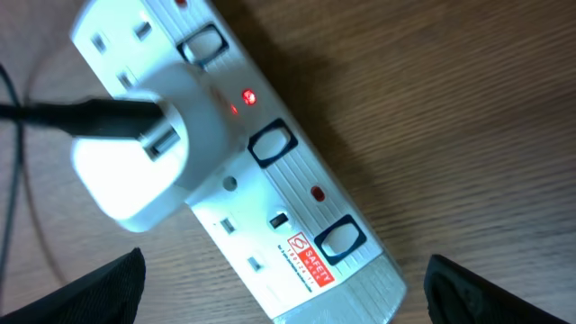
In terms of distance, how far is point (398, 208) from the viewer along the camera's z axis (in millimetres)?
147

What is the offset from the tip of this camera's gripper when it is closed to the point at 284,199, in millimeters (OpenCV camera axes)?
(0, -17, 39)

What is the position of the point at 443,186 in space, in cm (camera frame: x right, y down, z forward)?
(7.7, 1.2, 14.1)

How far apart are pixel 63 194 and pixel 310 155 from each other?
0.563 feet

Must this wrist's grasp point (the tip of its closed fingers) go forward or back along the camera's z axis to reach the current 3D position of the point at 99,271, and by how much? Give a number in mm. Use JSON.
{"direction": "back", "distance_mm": 18}

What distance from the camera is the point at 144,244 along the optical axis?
0.185 metres

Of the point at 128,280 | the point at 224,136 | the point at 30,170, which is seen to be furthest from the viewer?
the point at 30,170

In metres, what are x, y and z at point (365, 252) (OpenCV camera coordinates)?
(0.037, 0.042, 0.134)

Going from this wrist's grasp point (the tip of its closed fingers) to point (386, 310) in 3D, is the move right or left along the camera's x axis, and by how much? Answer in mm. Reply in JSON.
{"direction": "right", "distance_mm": 48}

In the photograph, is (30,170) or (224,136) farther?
(30,170)

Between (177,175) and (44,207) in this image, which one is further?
(44,207)

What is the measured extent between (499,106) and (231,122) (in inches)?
4.69

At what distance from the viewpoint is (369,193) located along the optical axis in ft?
0.490

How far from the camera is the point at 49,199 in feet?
0.644

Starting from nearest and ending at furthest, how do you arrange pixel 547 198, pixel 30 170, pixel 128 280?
1. pixel 128 280
2. pixel 547 198
3. pixel 30 170

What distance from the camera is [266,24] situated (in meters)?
0.148

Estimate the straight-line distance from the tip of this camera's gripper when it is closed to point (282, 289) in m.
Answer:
0.054

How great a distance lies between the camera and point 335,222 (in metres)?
0.134

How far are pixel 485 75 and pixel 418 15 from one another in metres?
0.040

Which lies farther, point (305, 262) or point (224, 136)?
point (305, 262)

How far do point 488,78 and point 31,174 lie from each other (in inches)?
10.85

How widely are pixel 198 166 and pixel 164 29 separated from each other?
0.237ft

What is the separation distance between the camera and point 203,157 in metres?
0.106

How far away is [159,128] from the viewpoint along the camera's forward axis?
0.103 m

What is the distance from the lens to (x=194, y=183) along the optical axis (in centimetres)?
10.9

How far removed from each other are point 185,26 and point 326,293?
141mm

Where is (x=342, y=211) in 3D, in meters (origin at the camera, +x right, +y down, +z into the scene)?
(0.026, 0.023, 0.135)
